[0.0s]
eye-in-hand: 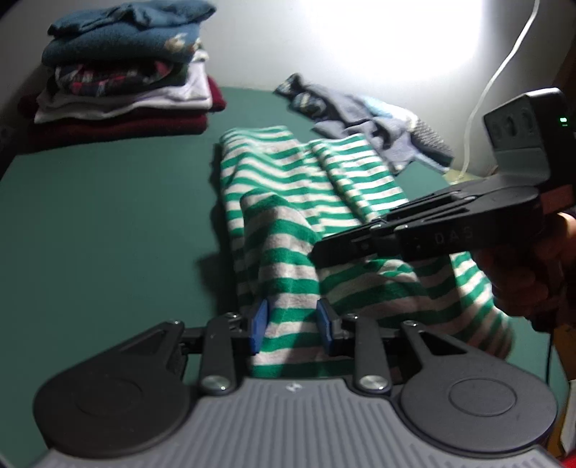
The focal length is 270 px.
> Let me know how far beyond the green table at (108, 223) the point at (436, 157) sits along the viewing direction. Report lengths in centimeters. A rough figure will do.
31 cm
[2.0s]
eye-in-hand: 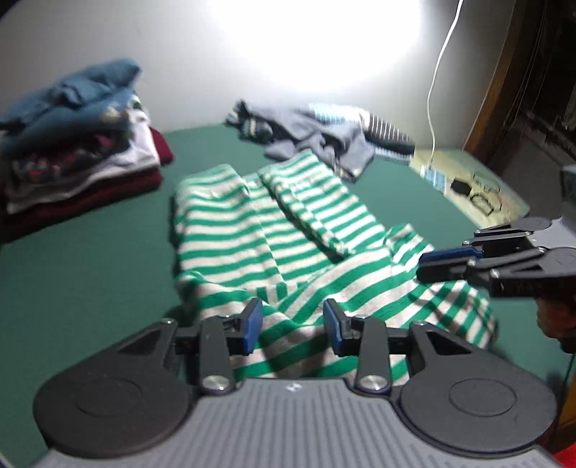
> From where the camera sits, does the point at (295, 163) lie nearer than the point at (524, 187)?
yes
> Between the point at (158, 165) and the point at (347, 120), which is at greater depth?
the point at (347, 120)
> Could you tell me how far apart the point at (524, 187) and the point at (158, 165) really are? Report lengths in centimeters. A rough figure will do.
280 cm
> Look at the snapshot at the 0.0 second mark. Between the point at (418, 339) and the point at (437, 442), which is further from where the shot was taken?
the point at (418, 339)
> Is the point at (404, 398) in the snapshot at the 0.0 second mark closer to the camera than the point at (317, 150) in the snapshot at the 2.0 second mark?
yes
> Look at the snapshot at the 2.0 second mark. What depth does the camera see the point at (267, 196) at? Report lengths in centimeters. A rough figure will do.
35 cm
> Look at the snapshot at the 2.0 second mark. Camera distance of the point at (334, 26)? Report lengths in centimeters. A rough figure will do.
49 cm
